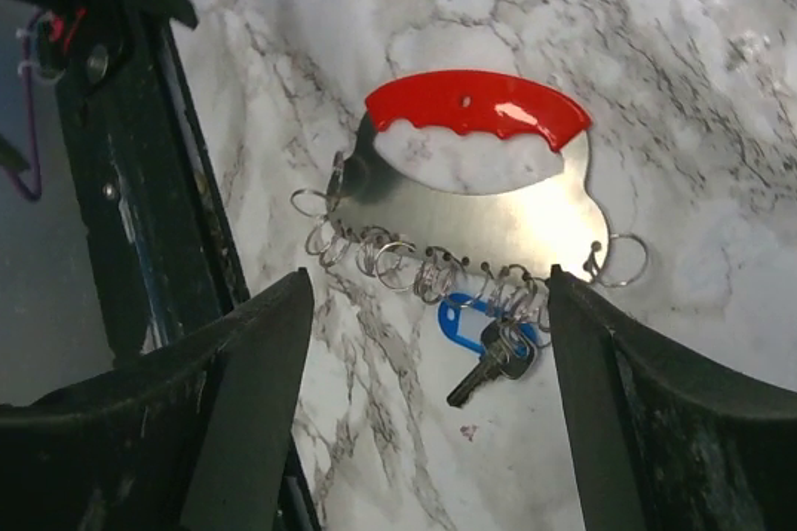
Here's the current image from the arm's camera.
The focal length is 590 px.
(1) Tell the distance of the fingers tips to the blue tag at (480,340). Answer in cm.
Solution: 10.9 centimeters
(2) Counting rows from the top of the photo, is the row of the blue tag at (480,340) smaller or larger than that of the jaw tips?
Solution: larger
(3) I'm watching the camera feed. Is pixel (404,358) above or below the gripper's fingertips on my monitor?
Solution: below
